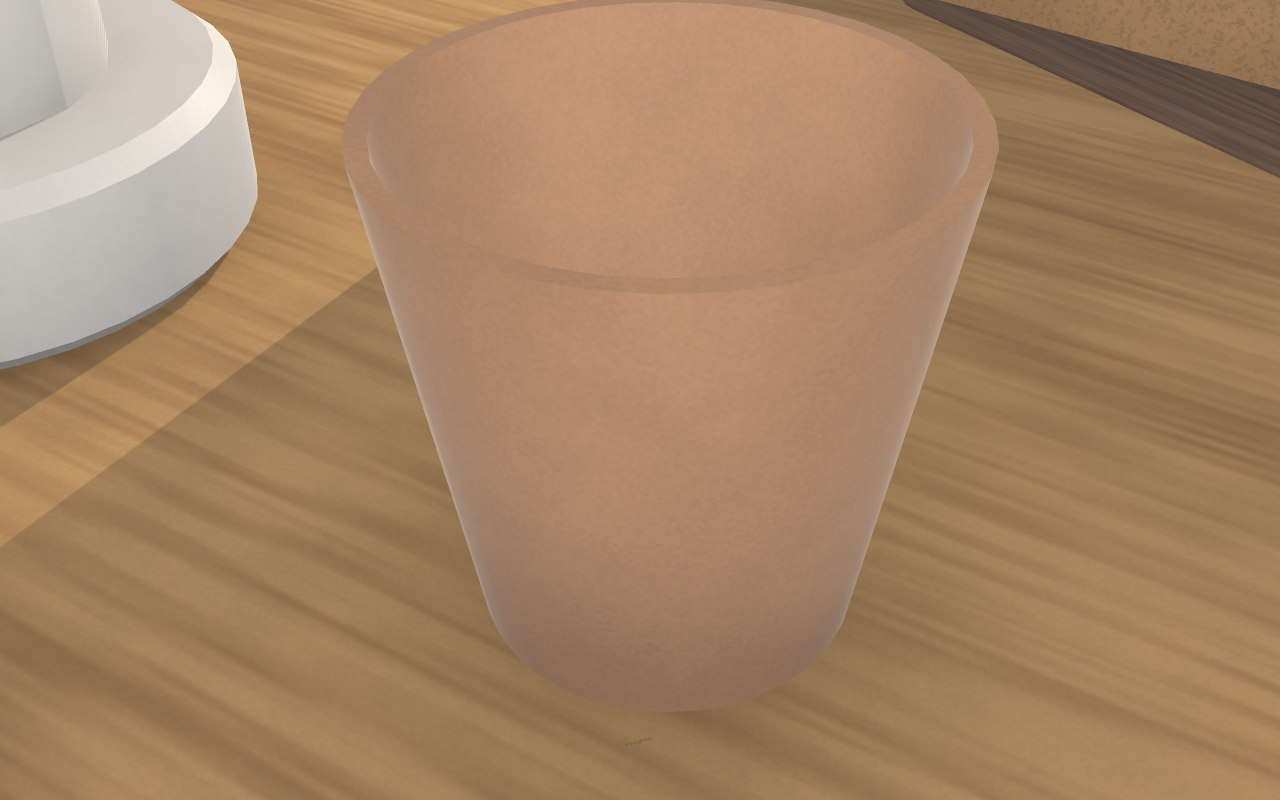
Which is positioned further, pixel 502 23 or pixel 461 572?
pixel 461 572

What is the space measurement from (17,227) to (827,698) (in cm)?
15.9

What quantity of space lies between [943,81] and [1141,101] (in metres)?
0.19

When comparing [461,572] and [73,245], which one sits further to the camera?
[73,245]

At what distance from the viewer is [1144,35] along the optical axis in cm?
37.9

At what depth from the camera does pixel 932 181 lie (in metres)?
0.20

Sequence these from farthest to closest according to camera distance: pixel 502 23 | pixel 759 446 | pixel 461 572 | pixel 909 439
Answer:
pixel 909 439
pixel 461 572
pixel 502 23
pixel 759 446

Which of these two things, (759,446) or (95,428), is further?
(95,428)

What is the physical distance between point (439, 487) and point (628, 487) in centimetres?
7.9

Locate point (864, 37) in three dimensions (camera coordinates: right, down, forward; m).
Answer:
(0.031, -0.050, 0.206)

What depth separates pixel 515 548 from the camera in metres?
0.19

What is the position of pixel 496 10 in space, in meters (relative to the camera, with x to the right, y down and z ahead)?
(-0.039, -0.106, 0.410)

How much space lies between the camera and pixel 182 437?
0.853 ft

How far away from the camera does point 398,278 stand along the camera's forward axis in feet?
0.57

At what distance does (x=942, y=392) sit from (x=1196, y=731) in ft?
0.27

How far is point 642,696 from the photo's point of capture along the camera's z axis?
207mm

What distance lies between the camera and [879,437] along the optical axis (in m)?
0.18

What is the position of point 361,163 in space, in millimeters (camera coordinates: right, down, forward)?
(-33, -28, 177)

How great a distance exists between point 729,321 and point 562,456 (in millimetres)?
30

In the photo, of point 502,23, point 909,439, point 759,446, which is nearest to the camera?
point 759,446

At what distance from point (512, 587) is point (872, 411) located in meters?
0.06

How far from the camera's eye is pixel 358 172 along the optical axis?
0.575 ft

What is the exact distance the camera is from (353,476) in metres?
0.25
